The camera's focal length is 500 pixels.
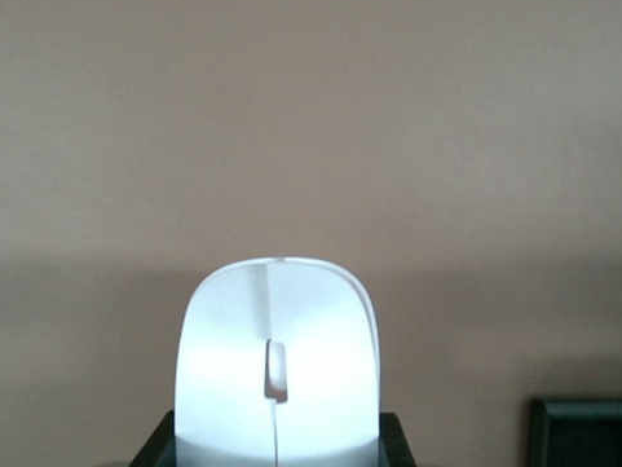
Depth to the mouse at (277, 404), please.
5.2 inches
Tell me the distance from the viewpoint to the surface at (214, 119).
8.8 inches
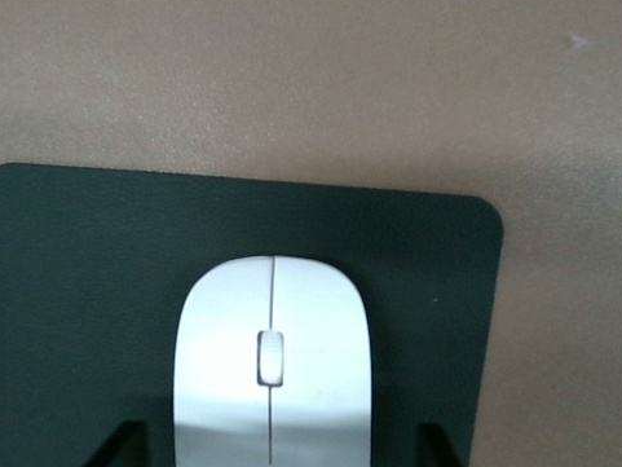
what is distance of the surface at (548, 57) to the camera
5.8 inches
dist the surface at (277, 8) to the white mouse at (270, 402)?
4.5 inches
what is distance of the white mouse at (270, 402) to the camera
5.5 inches
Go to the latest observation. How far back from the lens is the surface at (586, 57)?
5.8 inches
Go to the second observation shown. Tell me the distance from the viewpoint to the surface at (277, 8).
5.9 inches
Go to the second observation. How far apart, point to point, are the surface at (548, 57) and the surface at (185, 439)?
6.1 inches
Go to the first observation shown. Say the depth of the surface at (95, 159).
8.8 inches
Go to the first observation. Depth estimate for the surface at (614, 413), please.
8.5 inches
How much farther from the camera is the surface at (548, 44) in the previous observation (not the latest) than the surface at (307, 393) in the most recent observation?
3.4 inches
